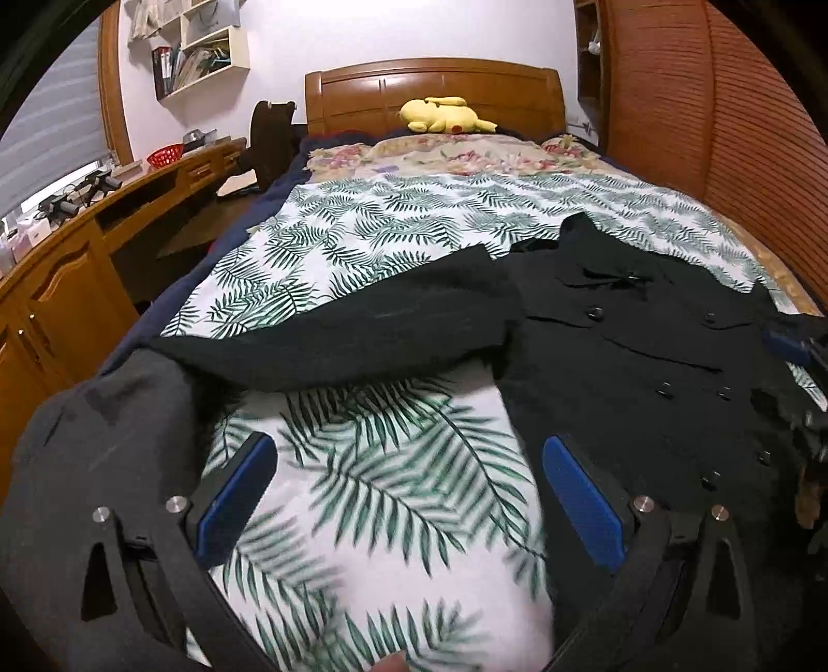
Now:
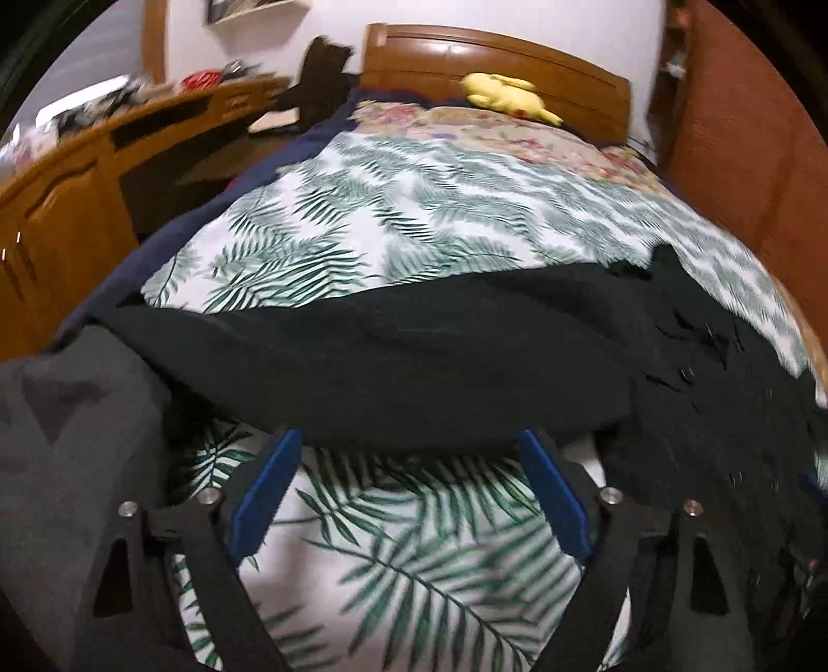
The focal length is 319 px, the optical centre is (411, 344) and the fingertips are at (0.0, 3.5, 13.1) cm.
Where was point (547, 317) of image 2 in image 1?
[448, 293]
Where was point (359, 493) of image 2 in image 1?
[319, 428]
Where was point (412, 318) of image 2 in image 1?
[350, 312]
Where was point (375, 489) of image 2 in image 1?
[329, 425]
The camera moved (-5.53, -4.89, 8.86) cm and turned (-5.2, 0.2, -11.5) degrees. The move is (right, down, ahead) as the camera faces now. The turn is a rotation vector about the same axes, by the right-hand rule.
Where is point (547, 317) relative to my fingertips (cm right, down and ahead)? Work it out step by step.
Same point in image 1: (448, 293)
Lens distortion: too large to triangulate
Depth ≈ 19.9 cm
Right of the camera ≈ 9.1 cm
Down from the camera ≈ -1.8 cm
From the fingertips = (right, down, depth) - fingertips = (9.1, -1.8, 19.9) - (0.0, 3.5, 13.1) = (9.1, -5.3, 6.8) cm
Would closing now pinch that exact spot? no
